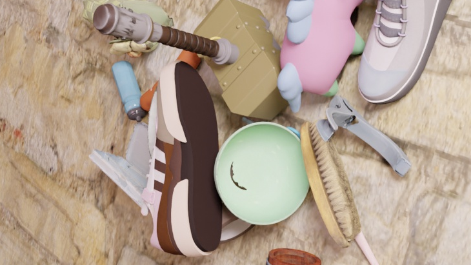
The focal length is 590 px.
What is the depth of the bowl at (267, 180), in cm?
89.1
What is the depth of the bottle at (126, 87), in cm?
115.4
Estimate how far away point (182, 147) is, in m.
0.84
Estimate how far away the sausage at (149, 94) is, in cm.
108.7
